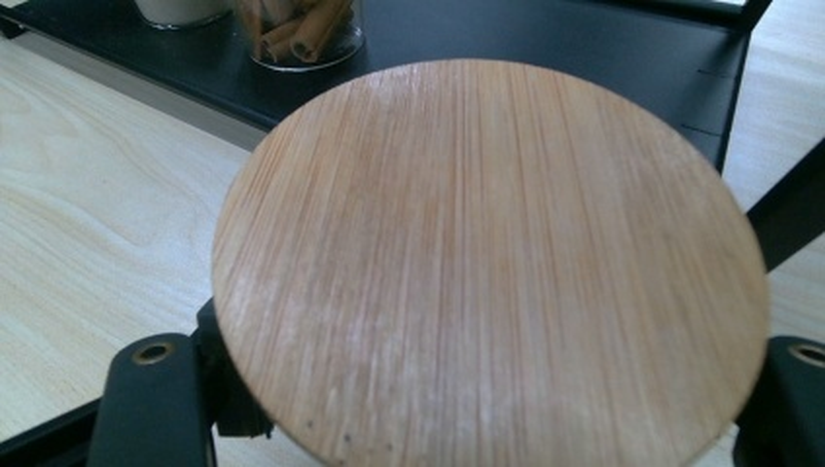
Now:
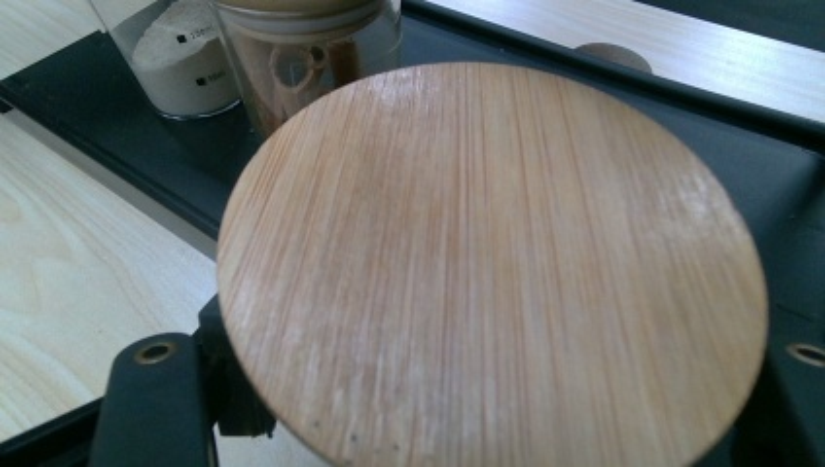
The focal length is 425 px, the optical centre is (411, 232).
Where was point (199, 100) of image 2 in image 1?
[187, 9]
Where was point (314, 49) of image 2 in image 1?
out of view
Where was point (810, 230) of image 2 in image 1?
[718, 81]
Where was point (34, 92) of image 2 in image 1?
[38, 16]
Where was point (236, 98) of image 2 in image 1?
[220, 10]
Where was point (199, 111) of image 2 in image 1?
[188, 20]
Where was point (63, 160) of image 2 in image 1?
[65, 69]
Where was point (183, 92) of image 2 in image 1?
[173, 5]
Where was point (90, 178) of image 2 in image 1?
[91, 80]
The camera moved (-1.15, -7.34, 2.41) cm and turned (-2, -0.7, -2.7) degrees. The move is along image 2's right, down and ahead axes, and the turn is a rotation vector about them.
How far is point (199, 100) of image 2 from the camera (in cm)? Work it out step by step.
In image 1: (187, 9)
Lens distortion: small
Corrected for the turn = (187, 9) rotated by (2, 0.7, 2.7) degrees = (200, -19)
Parallax in y = -19 − 100 = -119 px
Pixels from centre = -19 − 232 = -251 px
Depth = (focal length × move down − pixels from centre × move ahead) / parallax = (425 × (-7.34) − (-251) × 2.41) / (-119) = (-3119.5 − (-604.91)) / (-119) = -2514.59 / (-119) = 21.1 cm
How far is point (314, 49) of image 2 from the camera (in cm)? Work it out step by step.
In image 1: out of view, so can't triangulate
Depth by eye ≈ 13.2 cm
